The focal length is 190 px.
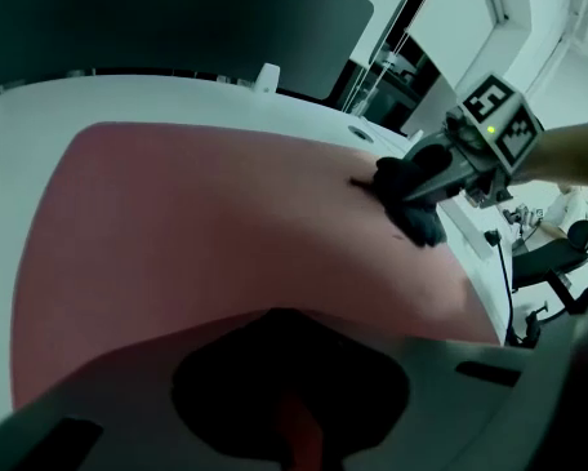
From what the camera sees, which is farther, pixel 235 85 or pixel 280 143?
pixel 235 85

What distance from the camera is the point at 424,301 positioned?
17.8 cm

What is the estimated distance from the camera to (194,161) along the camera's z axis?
6.02 inches

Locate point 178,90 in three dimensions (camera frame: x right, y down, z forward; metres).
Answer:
(-0.169, -0.211, 0.214)

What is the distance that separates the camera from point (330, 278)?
14.8 centimetres

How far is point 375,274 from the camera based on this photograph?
6.65 inches

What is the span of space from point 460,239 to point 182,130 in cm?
47.4

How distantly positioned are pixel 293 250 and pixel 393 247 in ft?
0.404

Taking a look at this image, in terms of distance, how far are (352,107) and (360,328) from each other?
2.786ft

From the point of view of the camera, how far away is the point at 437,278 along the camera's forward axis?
20.9cm

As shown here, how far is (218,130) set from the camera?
7.57 inches

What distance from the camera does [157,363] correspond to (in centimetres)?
8.9

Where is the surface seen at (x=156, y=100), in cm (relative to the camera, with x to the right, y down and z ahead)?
(-17.8, -17.3, 18.3)

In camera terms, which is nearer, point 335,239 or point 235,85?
point 335,239

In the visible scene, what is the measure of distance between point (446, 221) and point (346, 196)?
256 millimetres

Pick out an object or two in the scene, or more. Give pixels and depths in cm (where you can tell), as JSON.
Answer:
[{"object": "cloth", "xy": [417, 209], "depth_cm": 23.2}, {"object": "grey partition", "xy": [152, 3]}]

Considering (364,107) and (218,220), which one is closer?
(218,220)

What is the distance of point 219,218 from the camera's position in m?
0.135
